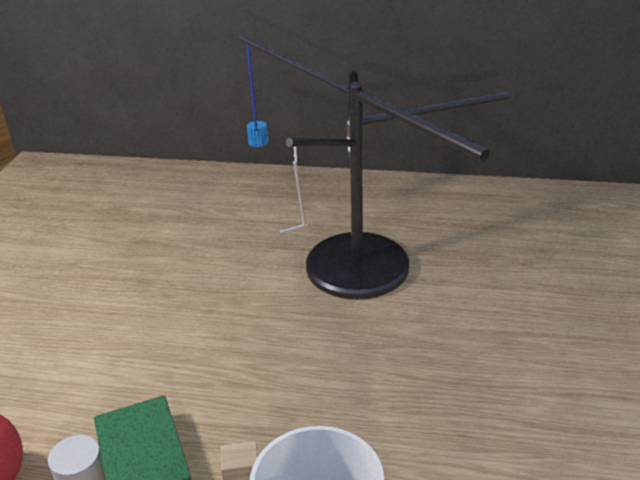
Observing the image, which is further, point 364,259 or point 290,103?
point 290,103

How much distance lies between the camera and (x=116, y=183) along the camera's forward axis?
1074 mm

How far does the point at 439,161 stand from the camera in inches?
41.41

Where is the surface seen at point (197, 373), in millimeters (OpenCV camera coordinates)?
(-123, 134, 750)

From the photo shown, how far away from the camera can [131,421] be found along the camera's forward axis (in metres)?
0.664

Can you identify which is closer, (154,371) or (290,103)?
(154,371)

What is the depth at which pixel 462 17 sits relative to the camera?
93.3 cm

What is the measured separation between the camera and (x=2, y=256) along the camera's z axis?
0.933 m

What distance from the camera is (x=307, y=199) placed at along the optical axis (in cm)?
101.8

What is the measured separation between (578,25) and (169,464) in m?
0.695

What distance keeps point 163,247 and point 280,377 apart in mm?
281

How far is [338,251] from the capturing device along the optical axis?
0.890 m

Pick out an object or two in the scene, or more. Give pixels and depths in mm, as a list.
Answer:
- block [238, 460]: 626 mm
- gear [258, 134]: 828 mm

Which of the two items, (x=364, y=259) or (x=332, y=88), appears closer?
(x=364, y=259)

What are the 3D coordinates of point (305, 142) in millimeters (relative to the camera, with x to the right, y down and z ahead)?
(-14, -92, 708)

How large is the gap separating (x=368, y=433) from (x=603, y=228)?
44.5 cm

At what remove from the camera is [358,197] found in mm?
821

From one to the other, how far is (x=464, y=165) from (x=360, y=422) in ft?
1.577
